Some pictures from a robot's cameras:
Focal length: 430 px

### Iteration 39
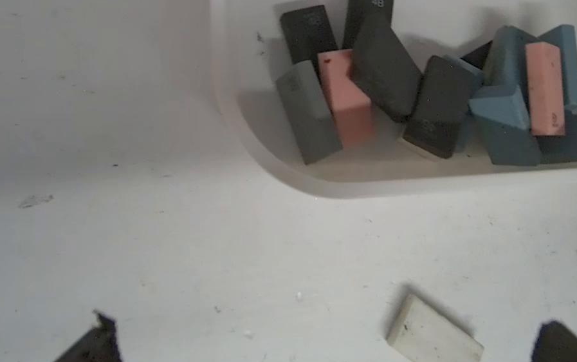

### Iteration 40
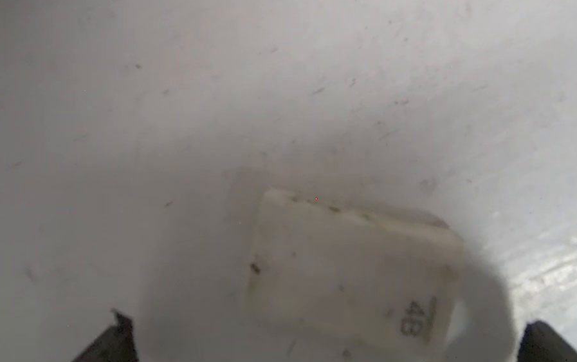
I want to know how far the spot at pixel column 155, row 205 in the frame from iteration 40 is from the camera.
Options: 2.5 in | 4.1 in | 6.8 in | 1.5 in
4.1 in
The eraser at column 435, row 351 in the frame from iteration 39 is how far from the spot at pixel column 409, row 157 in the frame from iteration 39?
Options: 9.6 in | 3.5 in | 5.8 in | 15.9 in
3.5 in
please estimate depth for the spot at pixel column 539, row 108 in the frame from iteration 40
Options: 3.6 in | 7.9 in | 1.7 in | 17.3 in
3.6 in
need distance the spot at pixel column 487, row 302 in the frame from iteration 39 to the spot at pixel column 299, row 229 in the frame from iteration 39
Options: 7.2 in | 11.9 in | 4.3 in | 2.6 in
4.3 in
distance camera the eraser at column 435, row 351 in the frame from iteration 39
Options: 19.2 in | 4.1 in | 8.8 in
8.8 in
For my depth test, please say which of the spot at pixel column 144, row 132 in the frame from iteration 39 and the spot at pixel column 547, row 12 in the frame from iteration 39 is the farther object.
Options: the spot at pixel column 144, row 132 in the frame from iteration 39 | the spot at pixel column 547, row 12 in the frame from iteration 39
the spot at pixel column 547, row 12 in the frame from iteration 39
